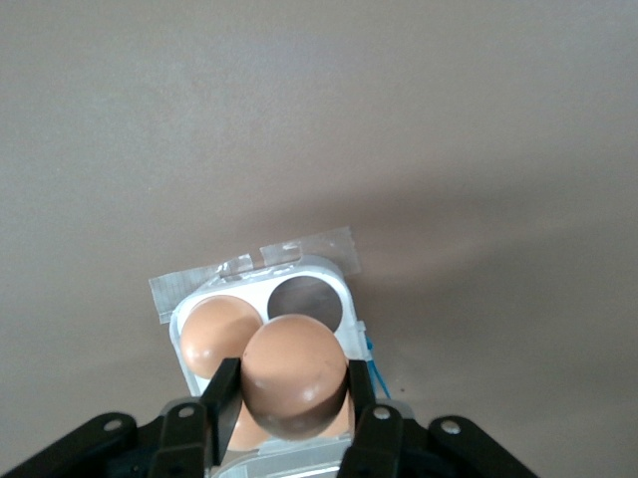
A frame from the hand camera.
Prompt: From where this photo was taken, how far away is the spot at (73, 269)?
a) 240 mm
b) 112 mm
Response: a) 240 mm

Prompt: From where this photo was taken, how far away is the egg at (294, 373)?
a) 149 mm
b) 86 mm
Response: a) 149 mm

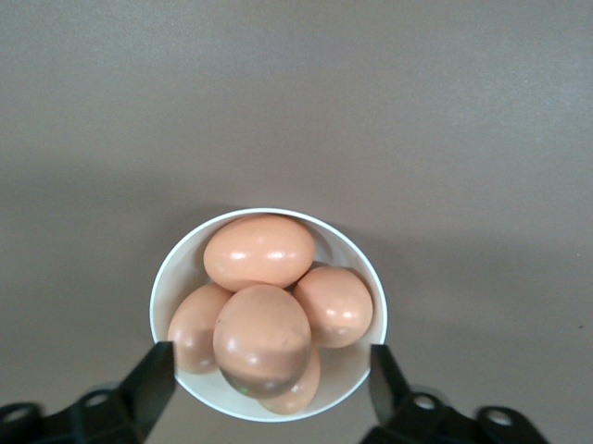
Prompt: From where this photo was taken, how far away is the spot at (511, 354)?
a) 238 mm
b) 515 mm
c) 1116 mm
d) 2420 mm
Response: a) 238 mm

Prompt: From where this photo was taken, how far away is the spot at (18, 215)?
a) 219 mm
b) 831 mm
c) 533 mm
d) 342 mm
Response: a) 219 mm

